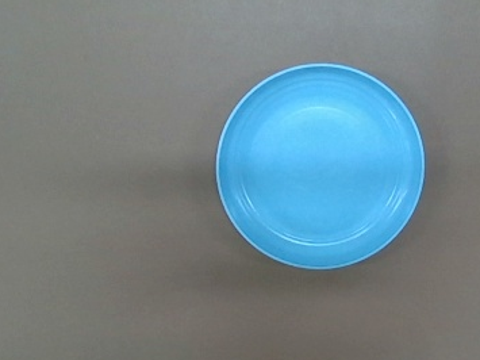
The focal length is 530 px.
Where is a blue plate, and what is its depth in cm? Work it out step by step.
Location: (319, 153)
Opposite edges: (217, 166), (423, 166)
Span in pixels = 423 - 217 = 206 px
Physical span ≈ 19.7 cm
Distance from the camera = focal length × physical span / span in pixels = 530 × 19.7 / 206 = 50.7 cm
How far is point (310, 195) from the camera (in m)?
0.521
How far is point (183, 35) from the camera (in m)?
0.479
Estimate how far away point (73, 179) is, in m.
0.519
